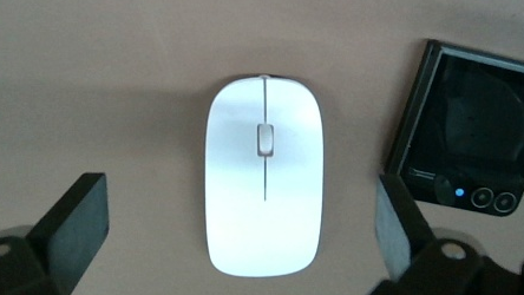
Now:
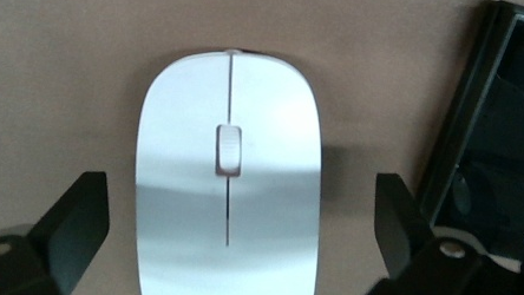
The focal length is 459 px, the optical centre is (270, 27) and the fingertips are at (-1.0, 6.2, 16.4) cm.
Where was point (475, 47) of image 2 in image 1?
[419, 70]
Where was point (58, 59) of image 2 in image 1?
[147, 83]
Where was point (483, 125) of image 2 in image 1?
[424, 120]
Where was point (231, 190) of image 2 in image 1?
[267, 165]
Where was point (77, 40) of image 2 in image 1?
[160, 70]
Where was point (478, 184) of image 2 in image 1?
[423, 157]
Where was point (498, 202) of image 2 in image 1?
[436, 168]
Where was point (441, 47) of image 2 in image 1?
[398, 70]
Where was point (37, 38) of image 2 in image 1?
[132, 69]
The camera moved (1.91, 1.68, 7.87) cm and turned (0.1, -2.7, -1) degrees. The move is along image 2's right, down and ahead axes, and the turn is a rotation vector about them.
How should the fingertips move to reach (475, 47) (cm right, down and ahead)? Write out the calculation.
Same point in image 1: (419, 70)
Lens distortion: small
With the camera's turn undone = (419, 70) rotated by (-0.1, 2.7, 1) degrees = (443, 74)
Parallax in x = 443 - 475 = -32 px
Pixels from centre = 443 - 270 = 173 px
Depth = (focal length × move right - pixels from centre × move ahead) / parallax = (459 × 1.91 - 173 × 7.87) / (-32) = (876.69 - 1361.51) / (-32) = -484.82 / (-32) = 15.2 cm
Right of the camera = (x - centre x) × depth / focal length = (475 - 270) × 15.2 / 459 = 6.8 cm
Down from the camera = (y - centre y) × depth / focal length = (47 - 27) × 15.2 / 459 = 0.7 cm
From the fingertips = (right, down, depth) - fingertips = (6.8, 0.7, 15.2) - (-1.0, 6.2, 16.4) = (7.8, -5.5, -1.2) cm
If I closed now, would that point be between the fingertips? no
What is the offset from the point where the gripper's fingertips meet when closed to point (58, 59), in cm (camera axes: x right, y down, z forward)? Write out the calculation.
Same point in image 1: (147, 83)
Lens distortion: small
With the camera's turn undone = (147, 83) rotated by (-0.1, 2.7, 1) degrees = (169, 81)
Parallax in x = 169 - 58 = 111 px
Pixels from centre = 169 - 270 = -101 px
Depth = (focal length × move right - pixels from centre × move ahead) / parallax = (459 × 1.91 - (-101) × 7.87) / 111 = (876.69 - (-794.87)) / 111 = 1671.56 / 111 = 15.1 cm
Right of the camera = (x - centre x) × depth / focal length = (58 - 270) × 15.1 / 459 = -7.0 cm
Down from the camera = (y - centre y) × depth / focal length = (59 - 27) × 15.1 / 459 = 1.1 cm
From the fingertips = (right, down, depth) - fingertips = (-7.0, 1.1, 15.1) - (-1.0, 6.2, 16.4) = (-6.0, -5.1, -1.3) cm
If I closed now, would that point be between the fingertips? no
